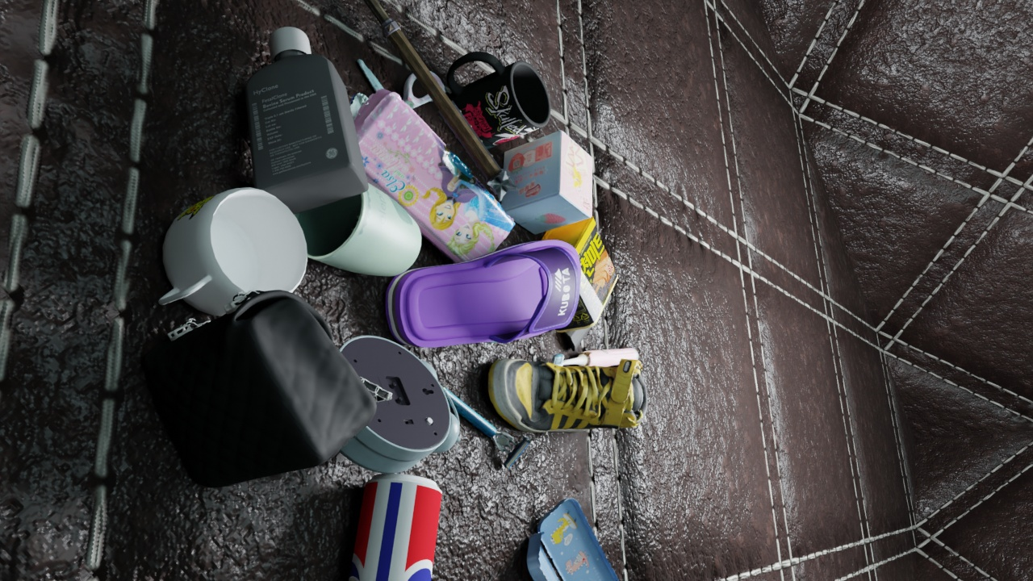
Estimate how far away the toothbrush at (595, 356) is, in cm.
103.9
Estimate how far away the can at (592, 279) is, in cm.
99.5
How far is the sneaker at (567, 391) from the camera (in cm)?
90.1
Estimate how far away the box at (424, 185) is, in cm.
78.9
